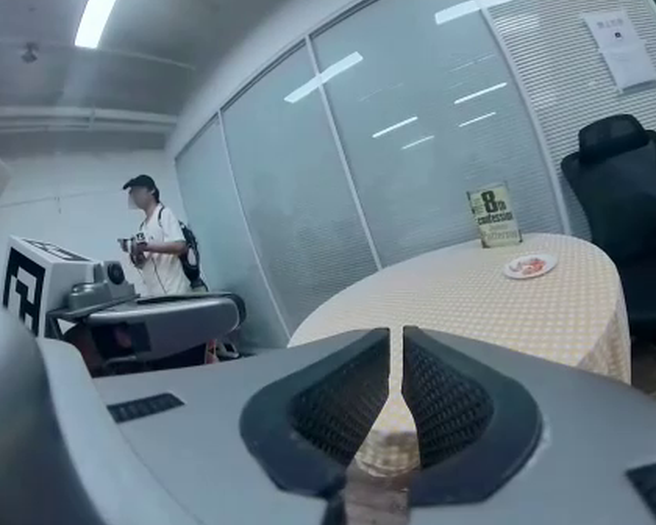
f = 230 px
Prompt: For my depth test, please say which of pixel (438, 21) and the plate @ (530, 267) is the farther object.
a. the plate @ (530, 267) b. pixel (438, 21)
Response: b.

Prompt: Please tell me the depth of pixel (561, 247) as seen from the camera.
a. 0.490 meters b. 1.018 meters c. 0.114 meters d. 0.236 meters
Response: a.

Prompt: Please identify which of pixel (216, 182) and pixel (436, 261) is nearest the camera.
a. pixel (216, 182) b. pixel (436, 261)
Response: b.

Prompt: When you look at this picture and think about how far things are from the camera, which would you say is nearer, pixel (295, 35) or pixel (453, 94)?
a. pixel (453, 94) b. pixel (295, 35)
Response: a.

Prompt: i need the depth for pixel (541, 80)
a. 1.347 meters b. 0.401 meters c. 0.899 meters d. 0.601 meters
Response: d.

